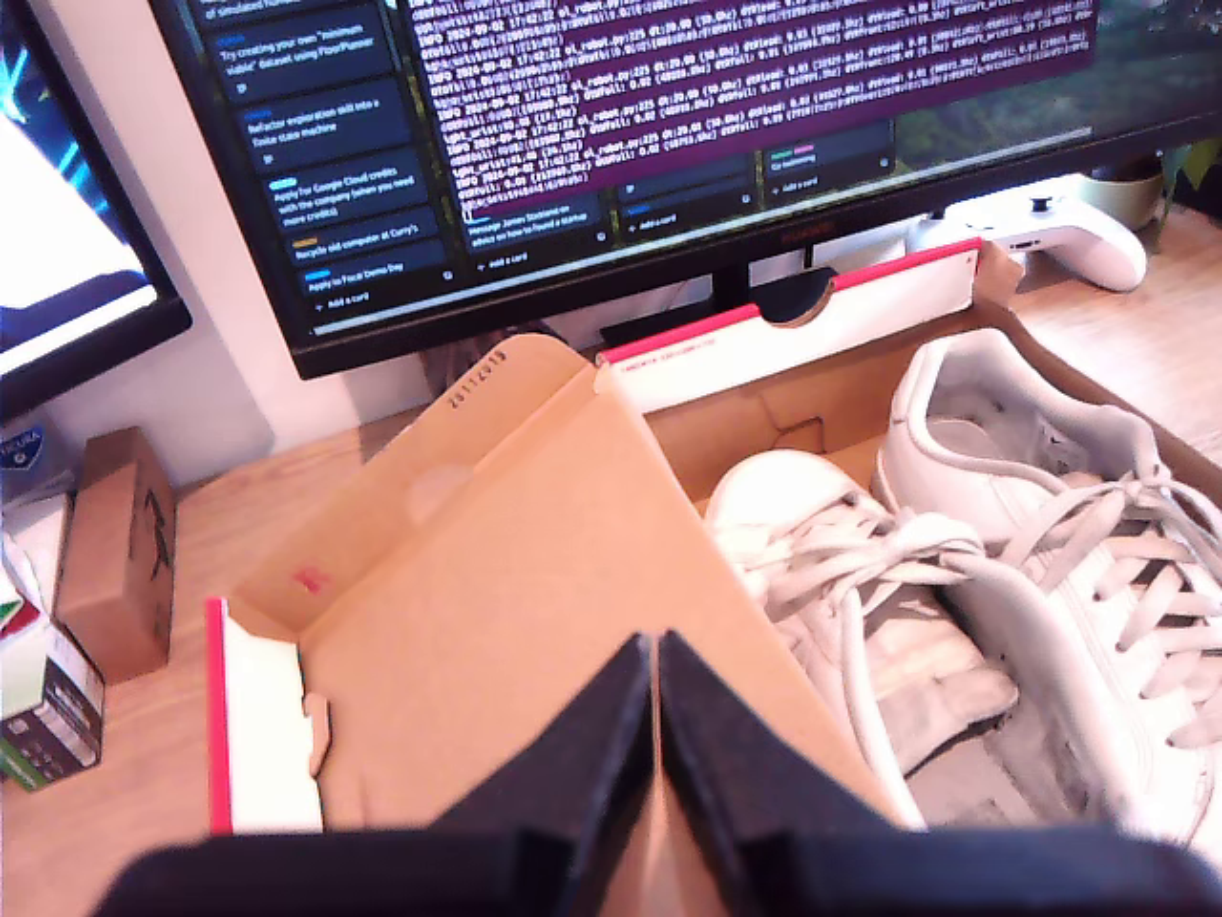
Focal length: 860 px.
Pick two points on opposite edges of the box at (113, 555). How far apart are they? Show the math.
True size ≈ 5.8 cm
Edge pixels: (65, 552), (172, 559)
Apparent size = √((172 − 65)² + (559 − 552)²) = 107 px
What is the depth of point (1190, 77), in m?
0.487
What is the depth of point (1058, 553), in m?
0.315
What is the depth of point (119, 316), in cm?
43.7
